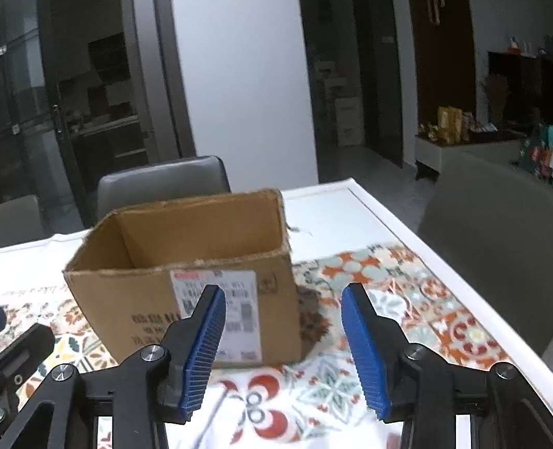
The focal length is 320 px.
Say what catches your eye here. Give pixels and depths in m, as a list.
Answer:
- blurred white cloth (278, 446): 0.240 m

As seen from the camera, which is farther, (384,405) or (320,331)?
(320,331)

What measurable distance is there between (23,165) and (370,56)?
3237 mm

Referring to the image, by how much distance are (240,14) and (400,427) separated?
1.525m

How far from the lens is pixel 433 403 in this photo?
0.059 metres

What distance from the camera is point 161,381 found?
7.2 cm

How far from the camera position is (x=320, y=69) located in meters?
3.481

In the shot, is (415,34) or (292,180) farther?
(415,34)

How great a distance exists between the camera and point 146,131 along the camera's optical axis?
5.369 ft

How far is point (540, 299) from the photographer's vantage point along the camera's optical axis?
0.990 ft

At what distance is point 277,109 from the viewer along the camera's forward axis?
1441 millimetres

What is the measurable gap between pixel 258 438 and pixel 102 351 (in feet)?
0.804

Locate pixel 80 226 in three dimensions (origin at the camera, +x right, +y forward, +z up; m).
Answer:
(-1.191, 1.670, -0.023)

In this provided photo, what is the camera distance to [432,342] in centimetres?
31.6

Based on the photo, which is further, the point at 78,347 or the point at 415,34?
the point at 415,34

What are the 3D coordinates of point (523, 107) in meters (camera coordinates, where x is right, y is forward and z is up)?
(2.327, 2.175, 1.070)

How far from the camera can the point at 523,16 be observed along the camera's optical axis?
1.912 meters

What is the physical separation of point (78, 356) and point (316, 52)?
12.661 feet
